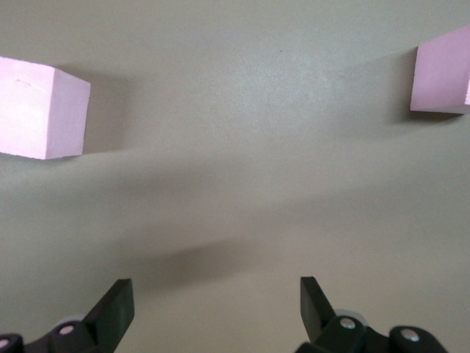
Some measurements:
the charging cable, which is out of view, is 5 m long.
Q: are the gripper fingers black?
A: yes, they're black
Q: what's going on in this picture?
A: two pink blocks sit far apart on a plain greyish-beige surface, with the black tips of a gripper poking in at the bottom.
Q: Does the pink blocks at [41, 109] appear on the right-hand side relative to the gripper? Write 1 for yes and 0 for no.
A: 0
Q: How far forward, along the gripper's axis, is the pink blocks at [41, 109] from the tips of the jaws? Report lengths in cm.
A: approx. 3.9 cm
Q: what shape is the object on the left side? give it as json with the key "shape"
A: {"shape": "block"}
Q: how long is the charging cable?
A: the charging cable is 5 m long.
